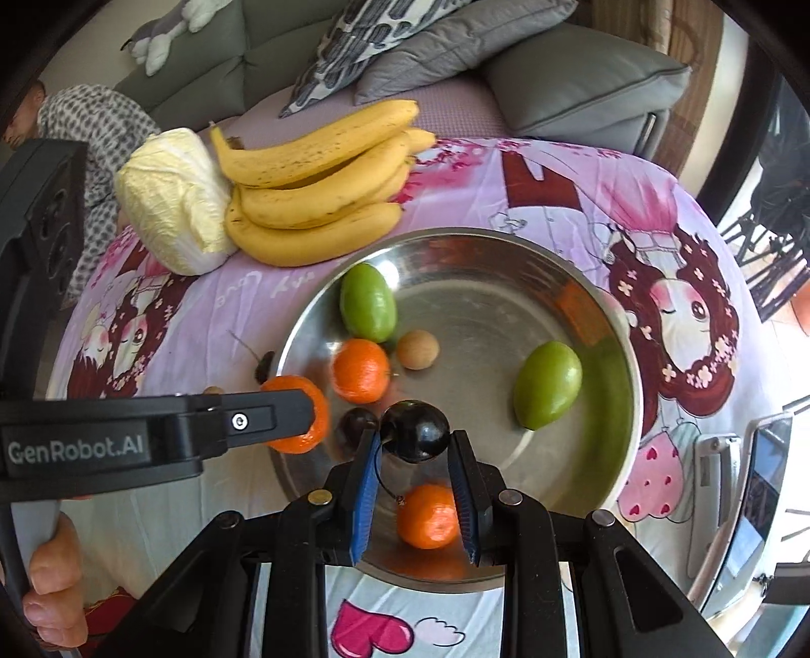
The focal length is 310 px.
width of the dark cherry @ (x=414, y=430) in scene - 2.7 centimetres
closer to camera (the steel bowl @ (x=493, y=295) vs the dark cherry @ (x=414, y=430)) - The dark cherry
